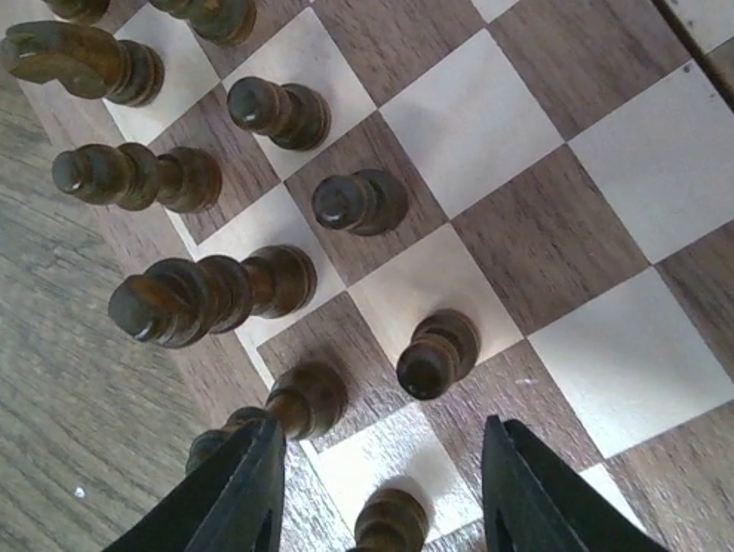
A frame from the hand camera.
Depth of pixel (629,217) from the viewer?
A: 117 millimetres
B: 62 millimetres
C: 33 millimetres
-> A: 117 millimetres
How far away from the viewer does pixel (536,546) sit?
A: 72 millimetres
B: 348 millimetres
C: 33 millimetres
D: 158 millimetres
-> A: 72 millimetres
Estimate the camera's range to pixel (727,431).
A: 116 millimetres
B: 68 millimetres
C: 197 millimetres
-> A: 116 millimetres
Need the closer of pixel (144,239) and pixel (372,143) to the camera.
A: pixel (372,143)
B: pixel (144,239)
-> A: pixel (372,143)
depth of pixel (6,434)
A: 215 millimetres
B: 1042 millimetres
C: 616 millimetres
D: 364 millimetres
-> A: 215 millimetres
For this image, determine the depth of pixel (39,174).
A: 660 millimetres
B: 198 millimetres
C: 361 millimetres
D: 1205 millimetres
-> B: 198 millimetres
If you measured straight from pixel (372,143) to pixel (39,174) with a ruler, what would you get?
A: 999 millimetres
B: 259 millimetres
C: 132 millimetres
D: 508 millimetres
-> C: 132 millimetres
What distance separates pixel (629,217) from pixel (144,239)?
A: 121 millimetres
B: 56 millimetres
C: 12 millimetres
D: 26 millimetres
-> A: 121 millimetres
